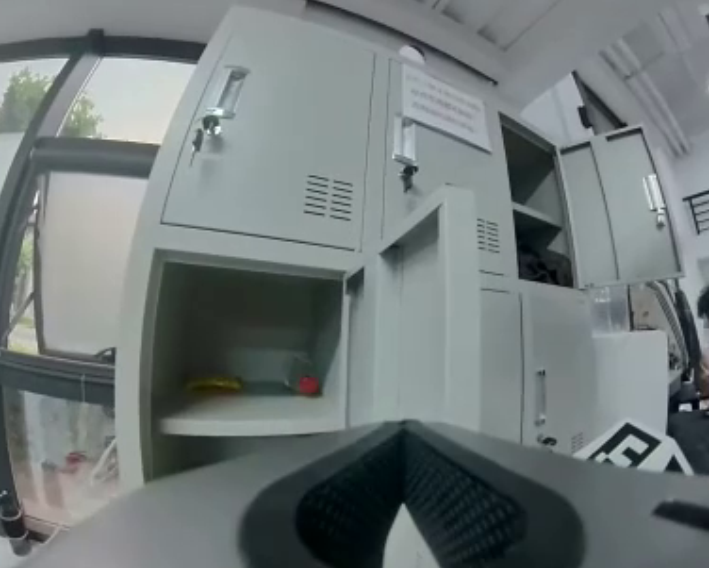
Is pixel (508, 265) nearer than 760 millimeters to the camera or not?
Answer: yes
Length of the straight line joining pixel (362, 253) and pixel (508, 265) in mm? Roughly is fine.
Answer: approx. 288 millimeters
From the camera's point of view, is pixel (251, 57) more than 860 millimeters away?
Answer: no
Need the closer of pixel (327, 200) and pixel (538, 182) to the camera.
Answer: pixel (327, 200)
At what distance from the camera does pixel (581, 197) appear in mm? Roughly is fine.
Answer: approx. 580 millimeters
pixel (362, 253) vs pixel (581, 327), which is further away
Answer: pixel (581, 327)
